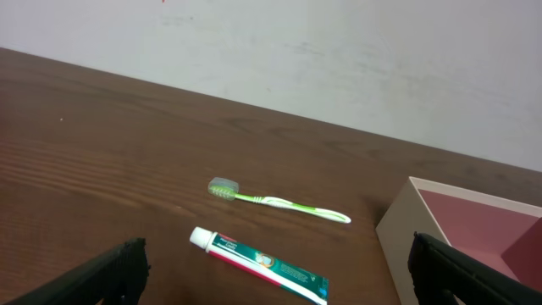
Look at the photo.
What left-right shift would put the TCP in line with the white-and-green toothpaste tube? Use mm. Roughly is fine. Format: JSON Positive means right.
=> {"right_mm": -14}
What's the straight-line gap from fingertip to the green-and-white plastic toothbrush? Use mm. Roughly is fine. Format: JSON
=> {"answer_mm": 263}
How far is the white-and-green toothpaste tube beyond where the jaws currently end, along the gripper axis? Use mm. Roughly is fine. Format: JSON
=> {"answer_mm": 119}
